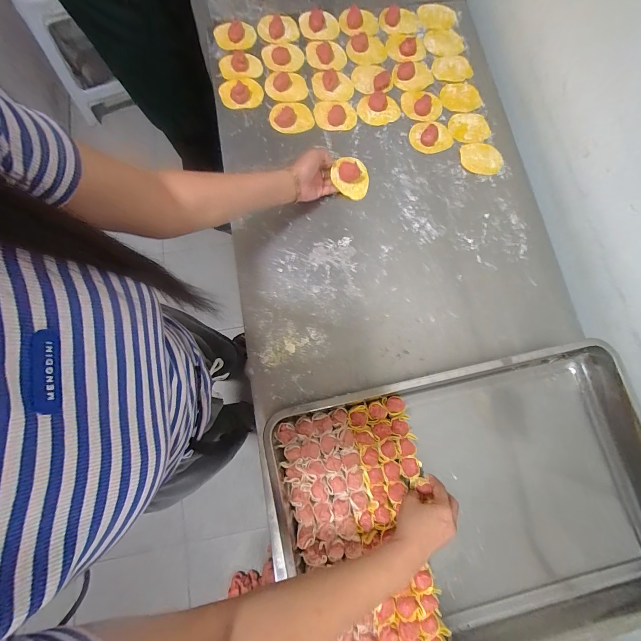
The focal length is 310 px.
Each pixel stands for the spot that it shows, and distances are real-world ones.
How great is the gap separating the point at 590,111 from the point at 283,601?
83.5 cm

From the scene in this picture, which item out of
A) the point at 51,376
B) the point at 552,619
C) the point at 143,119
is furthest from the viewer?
the point at 143,119

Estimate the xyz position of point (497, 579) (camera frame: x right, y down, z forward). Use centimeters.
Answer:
(27.6, 40.2, 48.1)

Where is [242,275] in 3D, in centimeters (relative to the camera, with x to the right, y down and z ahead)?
(-14.0, -8.2, 56.0)

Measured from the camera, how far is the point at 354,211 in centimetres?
59.8

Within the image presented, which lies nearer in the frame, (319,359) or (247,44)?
(319,359)

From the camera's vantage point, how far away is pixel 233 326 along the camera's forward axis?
129.8 cm

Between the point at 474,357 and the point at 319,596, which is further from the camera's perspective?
the point at 474,357

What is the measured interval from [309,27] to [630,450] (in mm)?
1046

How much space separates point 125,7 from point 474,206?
2.757 feet

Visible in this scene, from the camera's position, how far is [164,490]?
0.416 meters

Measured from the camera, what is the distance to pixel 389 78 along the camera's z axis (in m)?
0.661

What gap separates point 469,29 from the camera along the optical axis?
2.391 feet

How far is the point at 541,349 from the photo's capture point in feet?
1.657

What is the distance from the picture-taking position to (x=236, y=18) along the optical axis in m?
0.693

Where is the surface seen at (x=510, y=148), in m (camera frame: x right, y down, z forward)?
(0.391, -0.354, 0.639)

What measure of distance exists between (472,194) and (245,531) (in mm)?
1361

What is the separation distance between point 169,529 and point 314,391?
1116 mm

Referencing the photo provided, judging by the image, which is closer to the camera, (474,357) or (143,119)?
(474,357)

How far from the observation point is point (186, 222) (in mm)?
401

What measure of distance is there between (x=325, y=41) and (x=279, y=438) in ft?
2.666

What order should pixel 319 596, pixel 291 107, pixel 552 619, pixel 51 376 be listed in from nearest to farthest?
pixel 51 376 → pixel 319 596 → pixel 552 619 → pixel 291 107

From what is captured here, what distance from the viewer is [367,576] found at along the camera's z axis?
0.329m
